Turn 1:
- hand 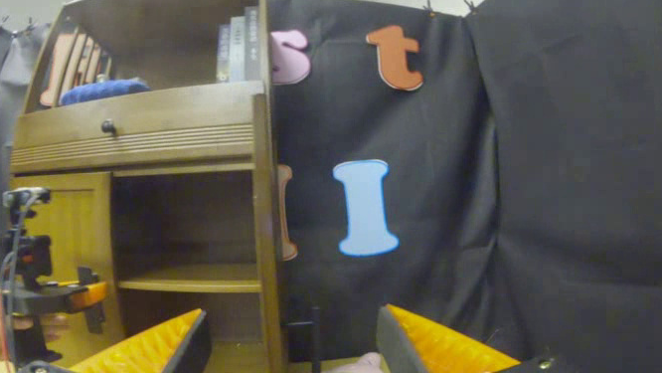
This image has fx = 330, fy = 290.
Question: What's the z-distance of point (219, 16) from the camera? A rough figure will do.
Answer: 30 inches

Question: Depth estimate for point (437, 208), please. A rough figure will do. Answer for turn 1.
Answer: 37 inches

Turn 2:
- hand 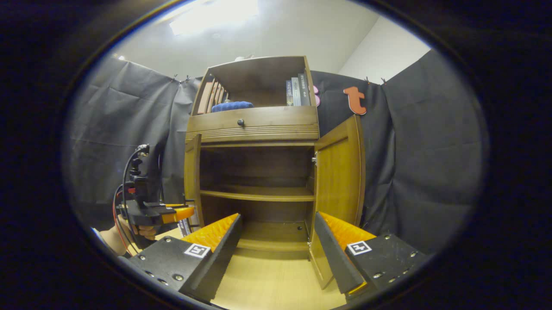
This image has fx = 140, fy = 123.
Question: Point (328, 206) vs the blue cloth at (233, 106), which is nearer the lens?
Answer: point (328, 206)

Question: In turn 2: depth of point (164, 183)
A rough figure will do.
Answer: 27 inches

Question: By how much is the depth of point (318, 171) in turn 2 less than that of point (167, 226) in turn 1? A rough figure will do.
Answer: 14 inches

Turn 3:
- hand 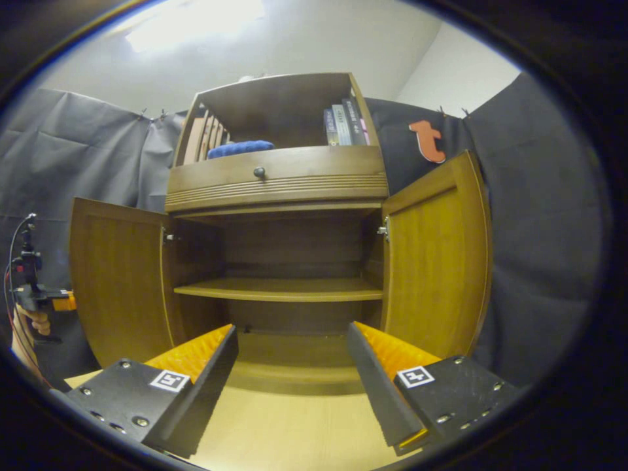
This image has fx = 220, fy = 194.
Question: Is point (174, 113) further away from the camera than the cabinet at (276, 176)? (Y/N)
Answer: Y

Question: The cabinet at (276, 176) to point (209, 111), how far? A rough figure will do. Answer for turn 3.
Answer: 22 inches

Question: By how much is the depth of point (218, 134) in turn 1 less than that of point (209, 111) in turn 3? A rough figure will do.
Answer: 5 inches

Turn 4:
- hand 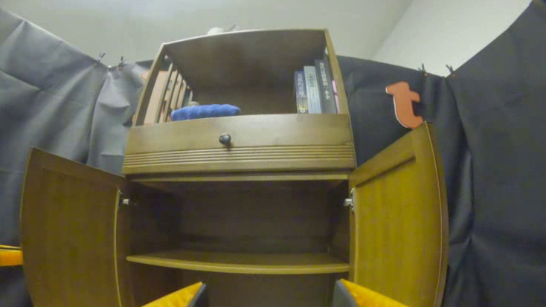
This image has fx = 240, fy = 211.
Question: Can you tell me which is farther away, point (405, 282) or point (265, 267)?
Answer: point (265, 267)

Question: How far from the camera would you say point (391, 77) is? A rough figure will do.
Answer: 42 inches

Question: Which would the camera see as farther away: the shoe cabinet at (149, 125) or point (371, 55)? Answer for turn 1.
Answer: point (371, 55)

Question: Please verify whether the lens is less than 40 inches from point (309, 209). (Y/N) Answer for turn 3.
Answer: Y

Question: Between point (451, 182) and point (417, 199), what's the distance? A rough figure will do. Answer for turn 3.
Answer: 4 inches

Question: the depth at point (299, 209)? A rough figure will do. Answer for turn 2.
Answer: 32 inches

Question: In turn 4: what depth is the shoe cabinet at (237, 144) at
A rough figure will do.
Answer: 20 inches

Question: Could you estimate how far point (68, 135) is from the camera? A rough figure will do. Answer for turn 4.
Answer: 25 inches

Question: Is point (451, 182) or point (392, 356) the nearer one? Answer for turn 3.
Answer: point (392, 356)

